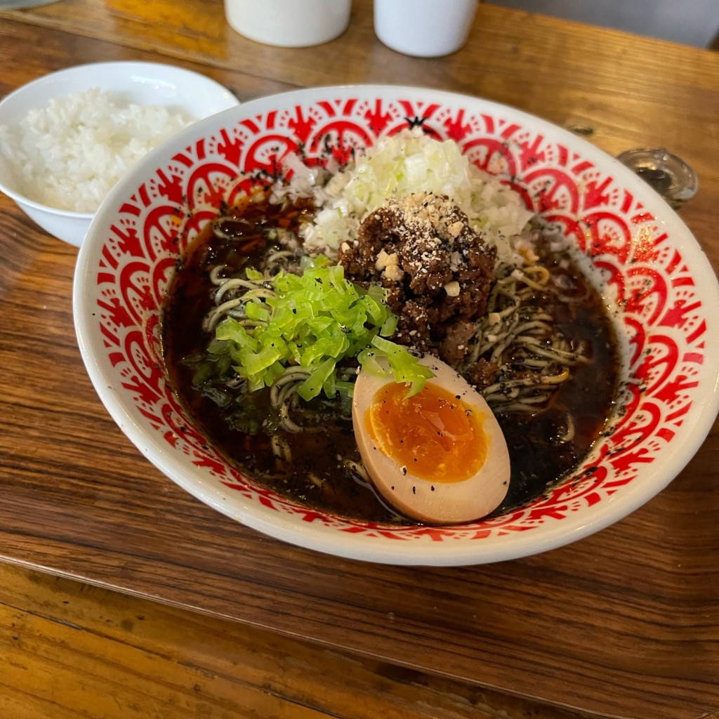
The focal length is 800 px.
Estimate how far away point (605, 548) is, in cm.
23.8
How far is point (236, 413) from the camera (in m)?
0.256
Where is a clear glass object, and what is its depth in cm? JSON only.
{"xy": [663, 173], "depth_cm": 31.4}
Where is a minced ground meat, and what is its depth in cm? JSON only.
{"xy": [425, 269], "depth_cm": 25.0}
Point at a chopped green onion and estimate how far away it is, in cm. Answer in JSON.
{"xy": [315, 333], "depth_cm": 25.0}
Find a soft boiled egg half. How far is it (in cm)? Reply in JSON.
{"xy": [431, 446], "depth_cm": 24.0}
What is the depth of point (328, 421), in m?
0.259
